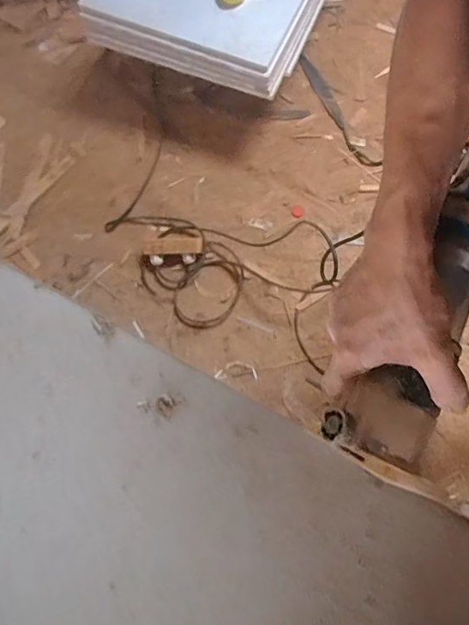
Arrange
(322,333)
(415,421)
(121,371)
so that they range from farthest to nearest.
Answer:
(322,333) → (121,371) → (415,421)

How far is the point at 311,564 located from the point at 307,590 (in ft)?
0.05

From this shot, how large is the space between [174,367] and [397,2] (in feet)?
5.12

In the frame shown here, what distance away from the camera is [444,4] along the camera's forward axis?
293 millimetres

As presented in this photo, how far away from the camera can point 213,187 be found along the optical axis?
1.42 m

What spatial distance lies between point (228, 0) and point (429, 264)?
116.0 cm

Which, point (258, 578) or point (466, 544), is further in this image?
point (258, 578)

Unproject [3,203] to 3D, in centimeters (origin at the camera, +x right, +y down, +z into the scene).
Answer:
(-65.7, -33.7, 156.0)

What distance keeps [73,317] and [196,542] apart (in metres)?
0.20

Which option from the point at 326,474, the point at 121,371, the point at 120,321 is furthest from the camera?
the point at 120,321

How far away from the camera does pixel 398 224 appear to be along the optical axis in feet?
1.08

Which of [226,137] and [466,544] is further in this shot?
[226,137]

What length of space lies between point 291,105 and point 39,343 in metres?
1.17

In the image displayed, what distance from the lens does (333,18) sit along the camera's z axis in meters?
1.43

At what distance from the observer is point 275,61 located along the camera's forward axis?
1.16 metres

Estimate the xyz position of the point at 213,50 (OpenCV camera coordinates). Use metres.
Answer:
(-0.057, -0.663, 1.182)

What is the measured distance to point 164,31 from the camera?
1.22 metres

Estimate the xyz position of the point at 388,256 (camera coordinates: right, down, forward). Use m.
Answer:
(0.108, -0.040, 0.337)

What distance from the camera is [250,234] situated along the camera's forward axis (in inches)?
53.52

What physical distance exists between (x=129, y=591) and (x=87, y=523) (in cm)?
5.6

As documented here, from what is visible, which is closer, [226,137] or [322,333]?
[322,333]

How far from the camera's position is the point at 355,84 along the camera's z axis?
1.40 meters

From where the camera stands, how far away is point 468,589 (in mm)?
372
